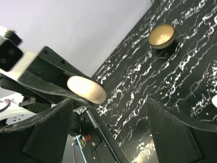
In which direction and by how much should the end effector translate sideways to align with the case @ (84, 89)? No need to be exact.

3 centimeters to the left, roughly.

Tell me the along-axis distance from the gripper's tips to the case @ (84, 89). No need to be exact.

Approximately 2 centimeters.

